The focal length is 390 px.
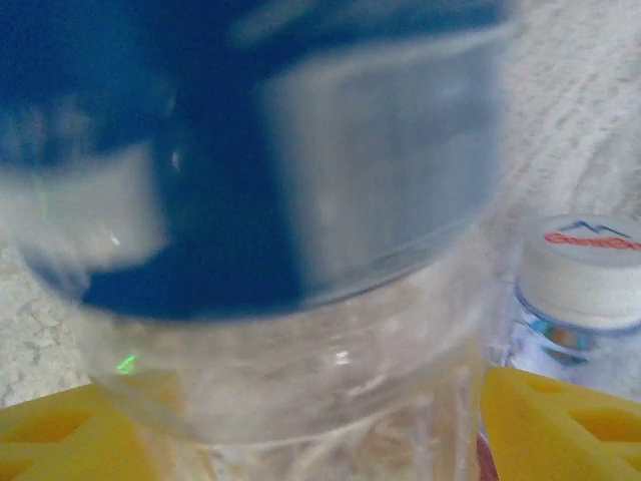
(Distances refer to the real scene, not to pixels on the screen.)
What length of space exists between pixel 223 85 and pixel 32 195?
46 millimetres

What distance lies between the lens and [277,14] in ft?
0.27

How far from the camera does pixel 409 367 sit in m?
0.14

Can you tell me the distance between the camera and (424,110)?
0.10m

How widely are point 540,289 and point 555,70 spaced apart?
6.1cm

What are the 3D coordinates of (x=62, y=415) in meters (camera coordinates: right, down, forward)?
(-0.048, 0.032, 0.071)

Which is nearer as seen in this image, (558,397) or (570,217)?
(558,397)

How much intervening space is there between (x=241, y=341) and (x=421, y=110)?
80mm

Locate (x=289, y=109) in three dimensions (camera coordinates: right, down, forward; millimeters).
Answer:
(-8, -31, 92)

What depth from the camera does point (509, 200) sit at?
12.3 centimetres

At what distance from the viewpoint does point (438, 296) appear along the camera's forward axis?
5.20 inches

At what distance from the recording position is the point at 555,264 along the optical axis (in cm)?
9.6

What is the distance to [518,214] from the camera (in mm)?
127

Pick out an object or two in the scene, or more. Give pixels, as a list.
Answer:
- clear bottle [301,371]

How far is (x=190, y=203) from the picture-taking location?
91 mm

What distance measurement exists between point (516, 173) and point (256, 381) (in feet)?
0.33

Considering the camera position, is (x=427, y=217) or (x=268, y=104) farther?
(x=427, y=217)

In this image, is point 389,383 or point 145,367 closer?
point 145,367
